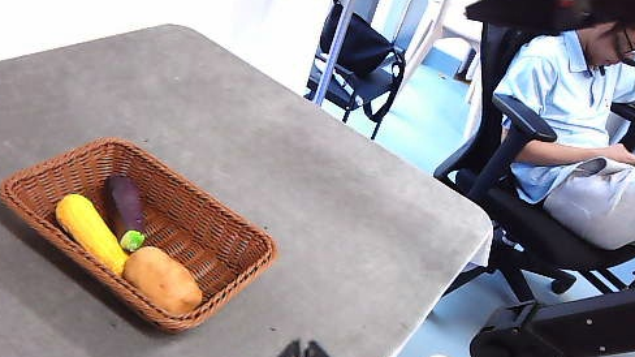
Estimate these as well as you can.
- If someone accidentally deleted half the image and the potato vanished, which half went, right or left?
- left
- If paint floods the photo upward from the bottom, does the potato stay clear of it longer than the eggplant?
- no
